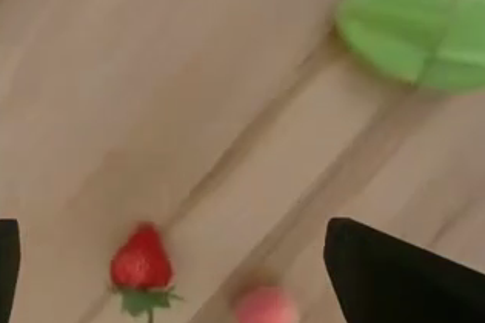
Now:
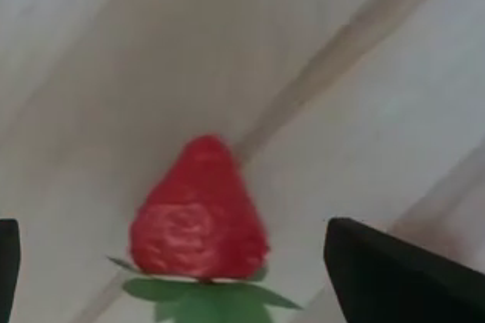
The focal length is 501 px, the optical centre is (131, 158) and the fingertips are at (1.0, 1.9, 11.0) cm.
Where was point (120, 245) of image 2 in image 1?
[105, 272]
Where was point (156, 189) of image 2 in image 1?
[122, 246]
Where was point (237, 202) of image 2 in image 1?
[159, 255]
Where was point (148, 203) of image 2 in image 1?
[118, 251]
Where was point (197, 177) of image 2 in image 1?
[141, 242]
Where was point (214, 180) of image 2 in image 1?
[149, 244]
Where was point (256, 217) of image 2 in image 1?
[168, 264]
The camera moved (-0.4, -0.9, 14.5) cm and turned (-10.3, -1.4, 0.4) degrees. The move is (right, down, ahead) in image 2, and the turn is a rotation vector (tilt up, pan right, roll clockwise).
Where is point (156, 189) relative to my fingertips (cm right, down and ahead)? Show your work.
Match in image 1: (122, 246)
Lens distortion: small
Without the rotation = (122, 246) rotated by (10.3, 1.4, -0.4) degrees = (135, 155)
Parallax in y = 155 - 189 = -34 px
Pixels from centre = 155 - 158 = -3 px
Depth = (focal length * move down - pixels from centre * move ahead) / parallax = (501 * (-0.9) - (-3) * 14.5) / (-34) = (-450.9 - (-43.5)) / (-34) = -407.4 / (-34) = 12.0 cm
Right of the camera = (x - centre x) * depth / focal length = (156 - 131) * 12.0 / 501 = 0.6 cm
Down from the camera = (y - centre y) * depth / focal length = (189 - 158) * 12.0 / 501 = 0.7 cm
From the fingertips = (right, down, depth) - fingertips = (0.6, 0.7, 12.0) - (1.0, 1.9, 11.0) = (-0.4, -1.2, 1.0) cm
Between the fingers? maybe
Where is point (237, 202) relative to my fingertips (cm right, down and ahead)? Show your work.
Match in image 1: (159, 255)
Lens distortion: small
Without the rotation = (159, 255) rotated by (10.3, 1.4, -0.4) degrees = (171, 164)
Parallax in x = 171 - 237 = -66 px
Pixels from centre = 171 - 131 = 40 px
Depth = (focal length * move right - pixels from centre * move ahead) / parallax = (501 * (-0.4) - 40 * 14.5) / (-66) = (-200.4 - 580) / (-66) = -780.4 / (-66) = 11.8 cm
Right of the camera = (x - centre x) * depth / focal length = (237 - 131) * 11.8 / 501 = 2.5 cm
Down from the camera = (y - centre y) * depth / focal length = (202 - 158) * 11.8 / 501 = 1.0 cm
From the fingertips = (right, down, depth) - fingertips = (2.5, 1.0, 11.8) - (1.0, 1.9, 11.0) = (1.5, -0.9, 0.8) cm
Between the fingers? maybe
